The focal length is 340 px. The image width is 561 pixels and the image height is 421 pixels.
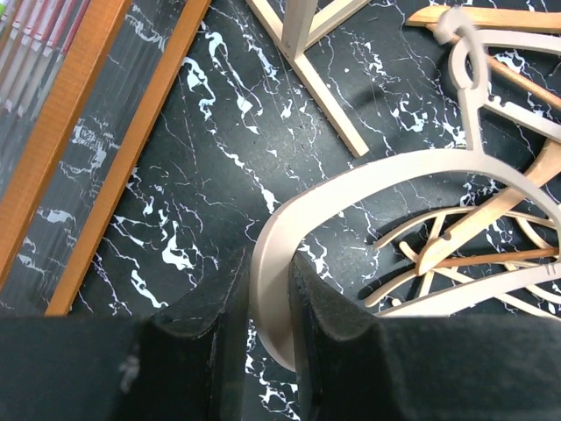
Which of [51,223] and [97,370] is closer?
[97,370]

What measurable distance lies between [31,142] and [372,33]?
0.350 m

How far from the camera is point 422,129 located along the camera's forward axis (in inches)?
15.51

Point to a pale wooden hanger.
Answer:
[394,172]

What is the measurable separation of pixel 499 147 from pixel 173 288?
413 millimetres

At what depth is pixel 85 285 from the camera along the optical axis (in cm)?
39.4

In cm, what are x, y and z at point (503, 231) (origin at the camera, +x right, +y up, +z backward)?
(27.4, -2.2, -40.7)

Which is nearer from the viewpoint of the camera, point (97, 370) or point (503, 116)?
point (97, 370)

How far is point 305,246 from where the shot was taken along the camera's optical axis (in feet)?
1.311

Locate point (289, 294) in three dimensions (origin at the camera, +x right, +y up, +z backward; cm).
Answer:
(0.6, -3.1, -13.3)

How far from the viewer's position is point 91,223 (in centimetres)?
36.6

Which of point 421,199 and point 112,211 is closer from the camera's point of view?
point 112,211

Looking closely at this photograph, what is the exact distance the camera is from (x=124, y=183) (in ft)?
1.197

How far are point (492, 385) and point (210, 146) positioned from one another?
0.379m

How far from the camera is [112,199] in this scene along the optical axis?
0.363 metres

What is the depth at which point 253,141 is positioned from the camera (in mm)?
388

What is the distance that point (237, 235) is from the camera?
0.396 m

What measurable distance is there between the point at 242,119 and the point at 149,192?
13.3 centimetres
